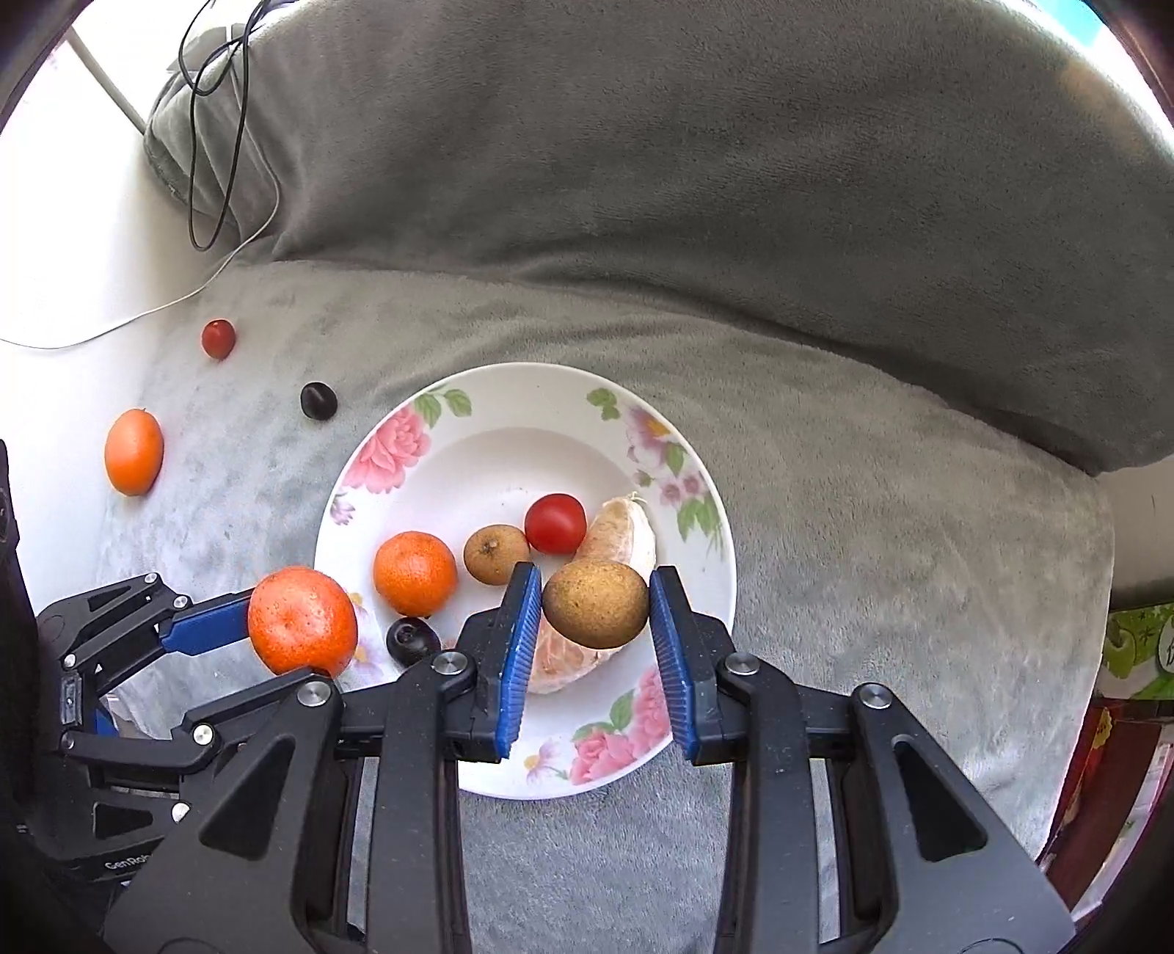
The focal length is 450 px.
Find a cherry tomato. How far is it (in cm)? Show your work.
Pixel: (556, 521)
Edges: (524, 524), (586, 524)
Size in the image = 586 - 524 = 62 px
Actual size ≈ 2.5 cm
Distance = focal length * actual size / size in the image = 450 * 2.5 / 62 = 18.1 cm
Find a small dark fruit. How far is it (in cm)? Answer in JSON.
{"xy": [413, 641], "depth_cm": 16.4}
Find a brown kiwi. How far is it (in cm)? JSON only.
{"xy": [495, 548], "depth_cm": 17.0}
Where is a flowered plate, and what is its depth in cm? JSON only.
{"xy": [478, 445], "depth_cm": 19.9}
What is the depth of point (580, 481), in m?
0.192
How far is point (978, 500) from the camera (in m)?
0.164
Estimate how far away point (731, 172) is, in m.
0.144
